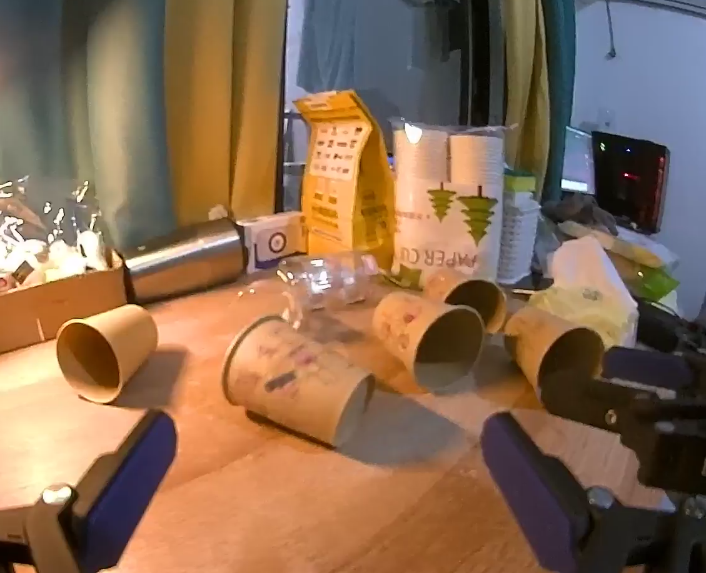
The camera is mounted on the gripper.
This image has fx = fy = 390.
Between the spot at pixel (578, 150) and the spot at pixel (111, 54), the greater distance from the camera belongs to the spot at pixel (578, 150).
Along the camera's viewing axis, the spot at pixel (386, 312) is 35.5 cm out.
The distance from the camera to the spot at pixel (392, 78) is 164.9 cm.
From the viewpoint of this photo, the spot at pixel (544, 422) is 30.2 cm away.
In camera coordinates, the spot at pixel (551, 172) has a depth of 162.9 cm.
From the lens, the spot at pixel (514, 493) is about 9.0 cm away.
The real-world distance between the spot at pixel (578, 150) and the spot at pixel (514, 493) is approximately 216.2 cm.
